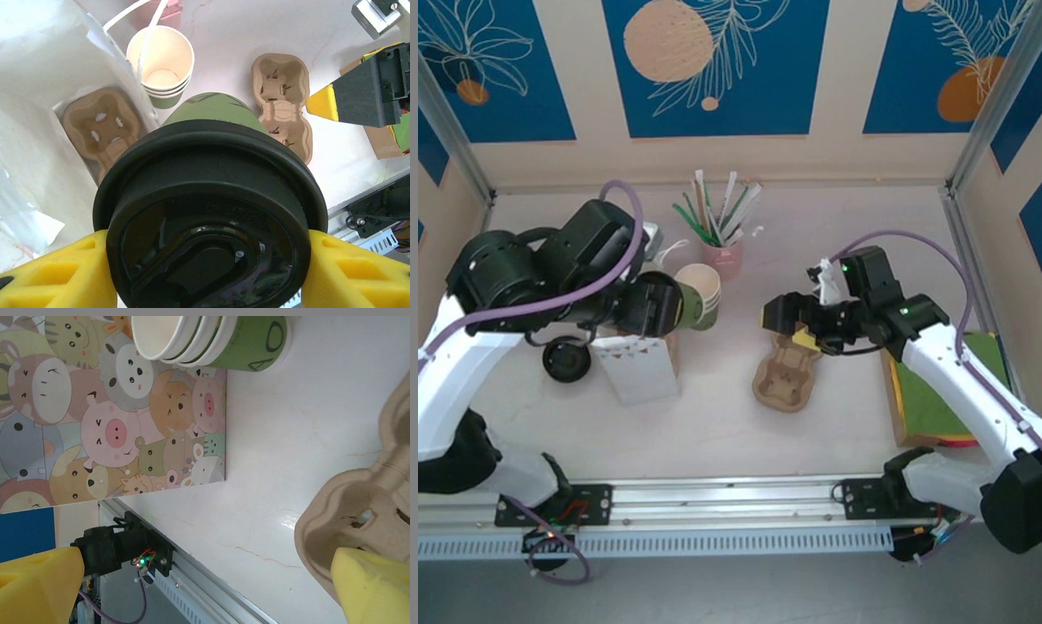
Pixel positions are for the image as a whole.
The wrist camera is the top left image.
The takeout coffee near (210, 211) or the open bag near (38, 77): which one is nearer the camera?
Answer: Pretty sure it's the takeout coffee.
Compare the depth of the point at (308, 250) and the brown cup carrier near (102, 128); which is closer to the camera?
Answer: The point at (308, 250) sits closer.
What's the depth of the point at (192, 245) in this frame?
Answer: The point at (192, 245) sits about 8.0 cm away.
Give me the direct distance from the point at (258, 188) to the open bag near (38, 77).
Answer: Just about 30.9 cm.
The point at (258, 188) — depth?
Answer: Approximately 7.1 cm.
